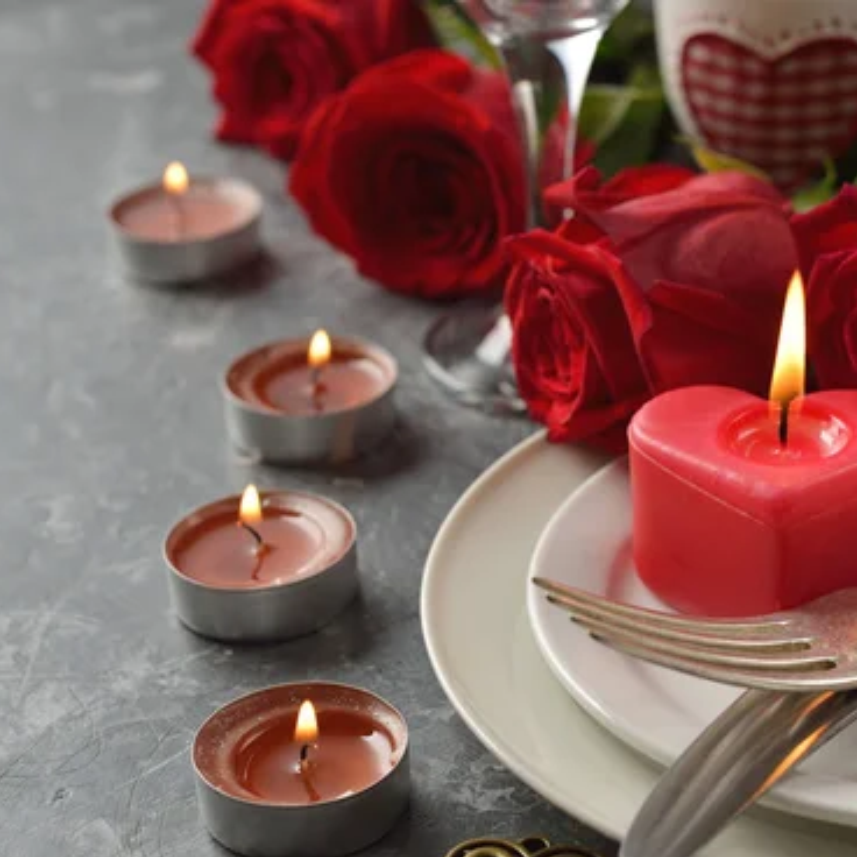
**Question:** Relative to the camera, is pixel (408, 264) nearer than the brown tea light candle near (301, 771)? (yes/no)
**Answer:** no

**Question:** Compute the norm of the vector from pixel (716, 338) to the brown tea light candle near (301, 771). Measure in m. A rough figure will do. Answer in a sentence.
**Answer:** The vector from pixel (716, 338) to the brown tea light candle near (301, 771) has a length of 0.13 m.

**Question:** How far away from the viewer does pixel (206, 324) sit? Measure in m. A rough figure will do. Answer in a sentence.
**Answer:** The camera is separated from pixel (206, 324) by 0.70 m.

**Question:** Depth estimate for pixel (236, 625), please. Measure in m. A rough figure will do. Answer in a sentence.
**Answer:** Pixel (236, 625) appears at a camera distance of 0.55 m.

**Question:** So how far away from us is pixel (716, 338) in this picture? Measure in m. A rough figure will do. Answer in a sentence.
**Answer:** Looking through the camera, pixel (716, 338) is about 0.57 m away.

